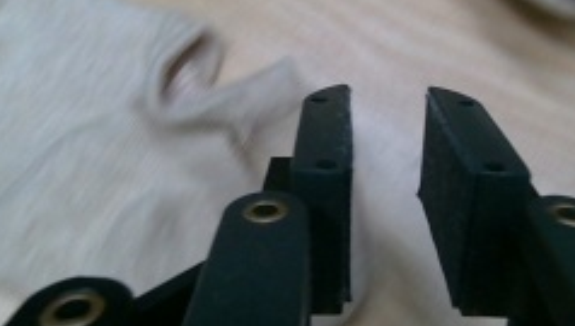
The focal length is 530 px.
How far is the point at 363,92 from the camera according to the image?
14.5 cm

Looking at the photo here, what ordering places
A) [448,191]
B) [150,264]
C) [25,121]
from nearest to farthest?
[448,191] < [150,264] < [25,121]

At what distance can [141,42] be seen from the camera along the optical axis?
0.525 feet

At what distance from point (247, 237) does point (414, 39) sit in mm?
105

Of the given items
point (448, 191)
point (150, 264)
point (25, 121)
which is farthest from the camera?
point (25, 121)

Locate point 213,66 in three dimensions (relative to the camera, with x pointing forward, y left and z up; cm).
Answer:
(15.4, 2.1, 2.8)

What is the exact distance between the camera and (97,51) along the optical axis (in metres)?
0.160

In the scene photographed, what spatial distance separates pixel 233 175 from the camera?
5.45 inches

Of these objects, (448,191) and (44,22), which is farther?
(44,22)

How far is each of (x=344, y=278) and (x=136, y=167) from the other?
0.271 ft

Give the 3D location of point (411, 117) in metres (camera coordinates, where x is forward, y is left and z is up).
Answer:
(0.140, -0.034, 0.013)

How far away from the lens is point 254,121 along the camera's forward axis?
0.143 metres

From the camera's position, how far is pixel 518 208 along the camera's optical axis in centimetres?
7.0

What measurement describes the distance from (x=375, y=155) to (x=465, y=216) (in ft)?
0.210

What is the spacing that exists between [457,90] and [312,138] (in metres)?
0.076

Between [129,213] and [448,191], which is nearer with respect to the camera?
[448,191]

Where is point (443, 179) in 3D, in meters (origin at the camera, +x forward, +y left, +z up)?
(0.084, -0.025, -0.003)

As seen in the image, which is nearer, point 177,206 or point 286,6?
point 177,206

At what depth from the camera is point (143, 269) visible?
5.14 inches

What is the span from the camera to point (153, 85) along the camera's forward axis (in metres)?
0.153

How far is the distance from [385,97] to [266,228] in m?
0.086

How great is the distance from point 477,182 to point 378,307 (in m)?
0.059

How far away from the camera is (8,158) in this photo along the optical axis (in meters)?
0.148
